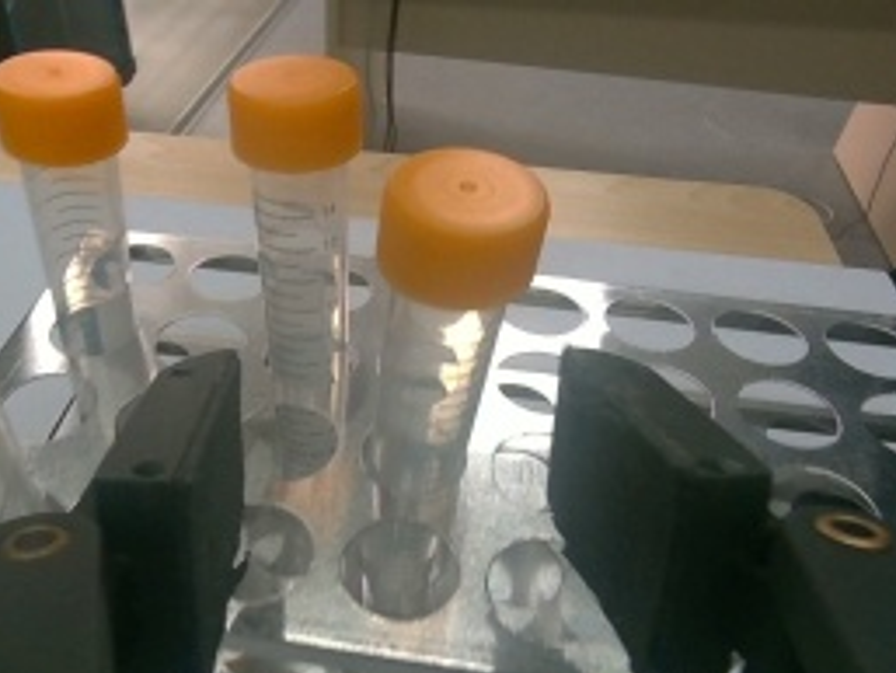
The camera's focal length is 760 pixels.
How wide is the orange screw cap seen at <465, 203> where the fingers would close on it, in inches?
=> 0.8 inches.
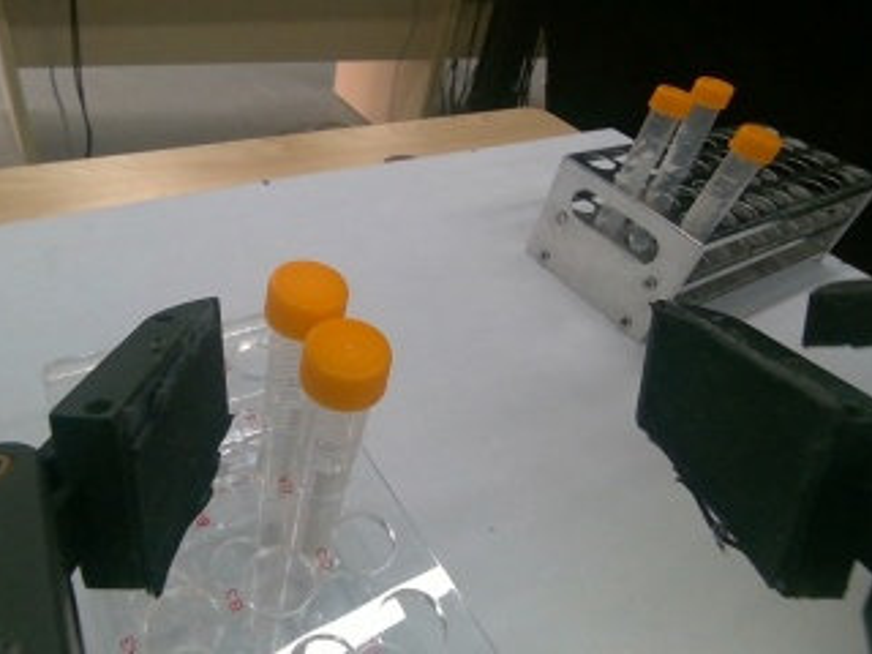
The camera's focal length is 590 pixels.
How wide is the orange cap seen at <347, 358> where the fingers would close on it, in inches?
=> 0.8 inches.
